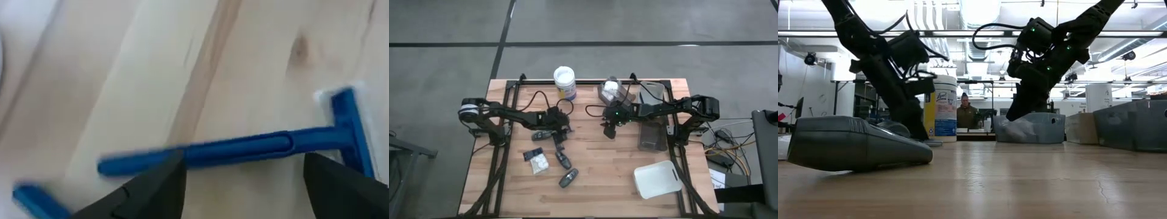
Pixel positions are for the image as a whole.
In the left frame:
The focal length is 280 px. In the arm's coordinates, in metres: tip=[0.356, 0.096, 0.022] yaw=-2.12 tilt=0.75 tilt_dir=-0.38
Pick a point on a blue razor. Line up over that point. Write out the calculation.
Blue razor: at (243, 146)
Going straight down, the gripper lands at: (246, 164)
Offset right in the image ≈ -0.001 m
Offset up in the image ≈ 0.007 m
Image right, in the arm's axes = (cos(yaw), sin(yaw)) = (cos(-2.12), sin(-2.12)) = (-0.522, -0.853)
Image up, in the arm's axes = (-sin(yaw), cos(yaw)) = (0.853, -0.522)
Move = offset right · image right + offset up · image up = -0.001 · (-0.522, -0.853) + 0.007 · (0.853, -0.522) = (0.006, -0.003) m
Target = tip + move = (0.356, 0.096) + (0.006, -0.003) = (0.362, 0.093) m
Length of the move = √(0.006² + (-0.003)²) = 0.007 m
Lined up already (within 0.02 m)? 0.007 < 0.02, so yes
